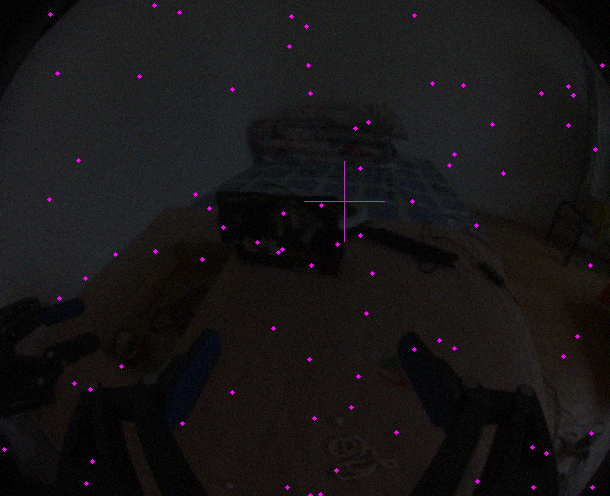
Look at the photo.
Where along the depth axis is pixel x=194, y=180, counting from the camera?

0.795 metres

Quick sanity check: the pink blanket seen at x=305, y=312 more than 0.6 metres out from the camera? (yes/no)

no

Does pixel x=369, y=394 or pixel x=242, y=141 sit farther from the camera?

pixel x=242, y=141

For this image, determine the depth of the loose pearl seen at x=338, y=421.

0.219 metres

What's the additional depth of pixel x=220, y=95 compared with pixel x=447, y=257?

0.361 metres

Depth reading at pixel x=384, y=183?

0.854 metres

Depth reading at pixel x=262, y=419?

0.226 metres

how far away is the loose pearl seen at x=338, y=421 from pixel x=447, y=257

0.372 metres

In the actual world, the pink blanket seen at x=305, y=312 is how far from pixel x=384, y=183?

0.706 metres

